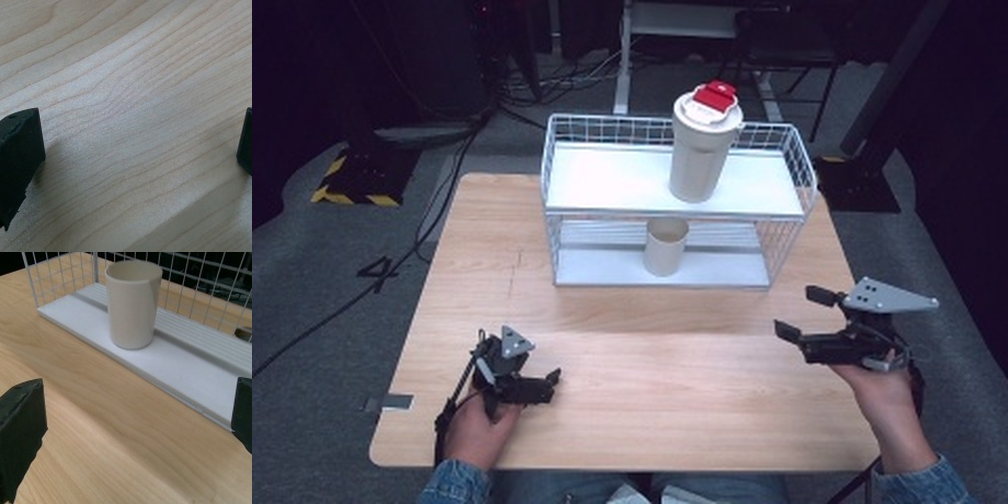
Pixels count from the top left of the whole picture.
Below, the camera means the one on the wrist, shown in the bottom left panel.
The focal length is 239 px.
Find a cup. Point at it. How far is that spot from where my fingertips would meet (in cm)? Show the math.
Where the fingertips would meet: pixel (136, 386), depth ≈ 11.2 cm
Cup: pixel (133, 304), depth ≈ 29.2 cm
Ahead = object depth − fingertip depth = 29.2 − 11.2 = 18.0 cm
Right of the fingertips ≈ 1.0 cm
Down from the fingertips ≈ -9.0 cm
Total distance = √(ahead² + right² + down²) = √(18.0² + 1.0² + (-9.0)²) = 20.1 cm
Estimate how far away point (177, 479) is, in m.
0.23
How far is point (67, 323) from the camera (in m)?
0.40
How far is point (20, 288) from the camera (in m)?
0.53
